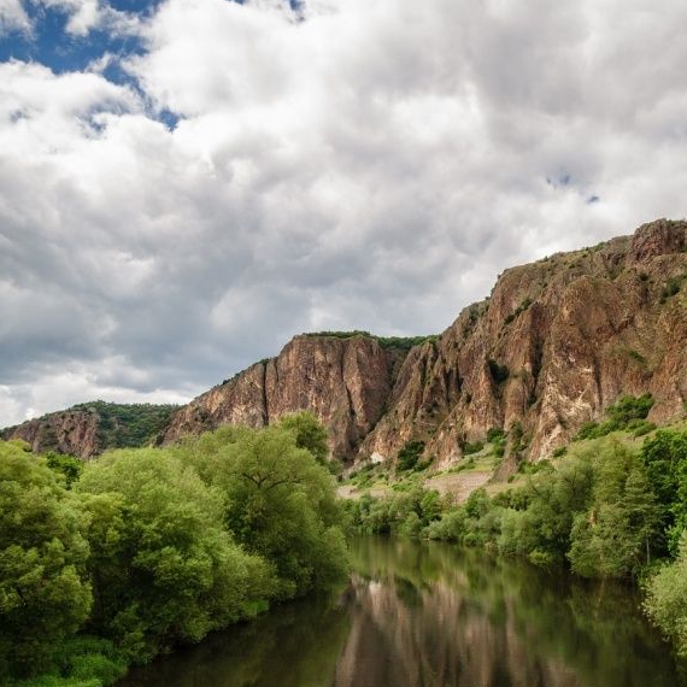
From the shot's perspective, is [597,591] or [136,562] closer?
[136,562]

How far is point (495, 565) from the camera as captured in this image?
59.4 meters

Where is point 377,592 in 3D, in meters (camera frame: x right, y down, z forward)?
(2.71, 19.62, 47.80)

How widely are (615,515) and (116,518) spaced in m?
34.2

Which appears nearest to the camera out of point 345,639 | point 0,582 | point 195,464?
point 0,582

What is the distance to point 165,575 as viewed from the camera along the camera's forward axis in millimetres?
26375

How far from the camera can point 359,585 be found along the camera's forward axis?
51.7 meters

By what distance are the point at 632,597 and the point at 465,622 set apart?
13.3 m

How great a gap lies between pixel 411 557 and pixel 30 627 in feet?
181

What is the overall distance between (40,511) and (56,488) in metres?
3.05

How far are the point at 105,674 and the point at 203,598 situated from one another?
6.79 m

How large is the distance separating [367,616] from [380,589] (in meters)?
10.7

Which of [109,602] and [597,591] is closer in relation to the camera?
[109,602]

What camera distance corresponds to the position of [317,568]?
4319cm

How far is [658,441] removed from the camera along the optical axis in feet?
154

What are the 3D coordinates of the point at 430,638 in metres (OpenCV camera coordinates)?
(4.65, 15.74, 31.95)

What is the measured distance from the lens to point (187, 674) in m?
26.0

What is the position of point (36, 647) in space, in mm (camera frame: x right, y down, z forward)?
(-9993, 10014, 20667)

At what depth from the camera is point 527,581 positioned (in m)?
49.3

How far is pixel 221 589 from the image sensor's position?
30.9 meters

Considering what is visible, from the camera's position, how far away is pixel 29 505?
21.0 m

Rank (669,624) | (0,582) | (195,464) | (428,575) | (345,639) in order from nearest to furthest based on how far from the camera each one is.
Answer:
(0,582) < (669,624) < (345,639) < (195,464) < (428,575)
